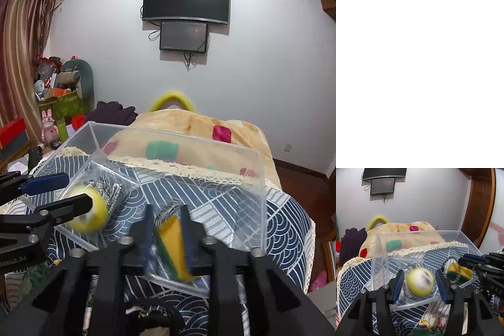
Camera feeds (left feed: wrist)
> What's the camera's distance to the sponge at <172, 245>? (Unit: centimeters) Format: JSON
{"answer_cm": 12.8}
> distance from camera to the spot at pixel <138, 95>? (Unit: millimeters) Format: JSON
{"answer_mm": 1476}
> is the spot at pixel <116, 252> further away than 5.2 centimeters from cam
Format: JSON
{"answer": true}
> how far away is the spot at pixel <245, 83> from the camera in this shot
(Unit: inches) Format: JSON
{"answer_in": 45.7}
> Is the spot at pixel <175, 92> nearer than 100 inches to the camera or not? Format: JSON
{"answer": true}
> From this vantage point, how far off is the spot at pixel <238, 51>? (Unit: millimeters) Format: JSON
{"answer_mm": 1000}
